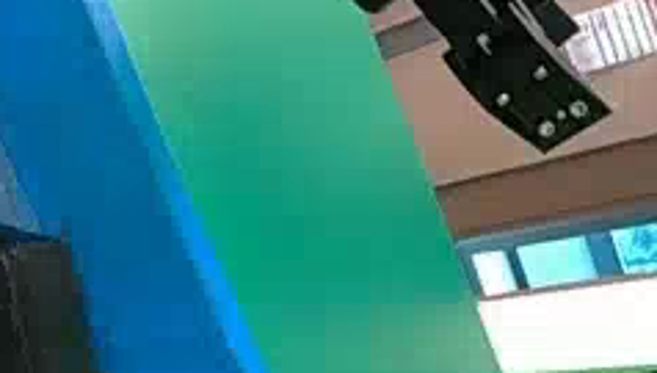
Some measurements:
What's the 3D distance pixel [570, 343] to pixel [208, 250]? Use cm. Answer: About 119.4 centimetres.
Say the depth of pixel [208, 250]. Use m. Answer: About 0.318 metres.
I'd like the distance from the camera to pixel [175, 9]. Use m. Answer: About 0.531 metres.
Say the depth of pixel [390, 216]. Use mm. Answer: About 870 millimetres.
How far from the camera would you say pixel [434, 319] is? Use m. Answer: About 0.910 metres.
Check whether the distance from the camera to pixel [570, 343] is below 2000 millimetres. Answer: Yes.
